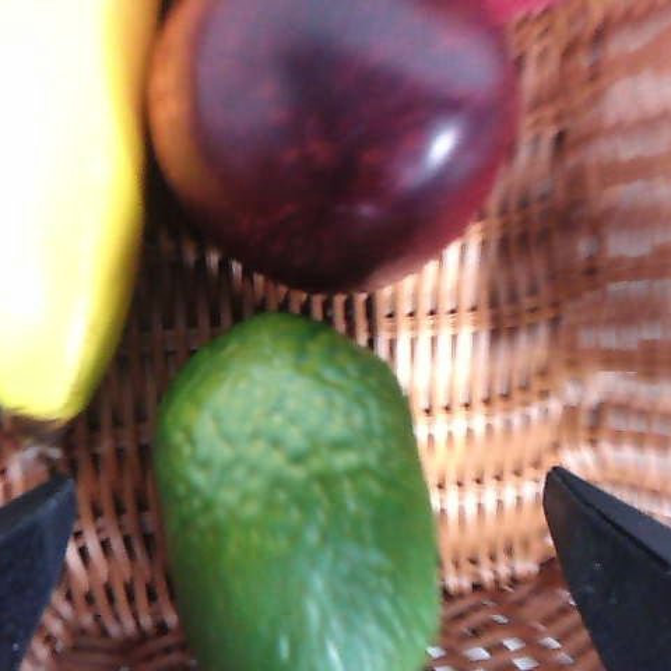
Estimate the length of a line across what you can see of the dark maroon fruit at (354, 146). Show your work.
Physical size ≈ 6.3 cm
Endpoints: (155, 146), (512, 146)
Size in pixels = 512 - 155 = 357 px
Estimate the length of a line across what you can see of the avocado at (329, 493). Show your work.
Physical size ≈ 4.8 cm
Endpoints: (164, 520), (424, 478)
Size in pixels = √((424 - 164)² + (520 - 478)²) = 263 px
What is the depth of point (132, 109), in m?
0.12
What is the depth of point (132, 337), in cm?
15.6
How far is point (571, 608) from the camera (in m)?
0.16
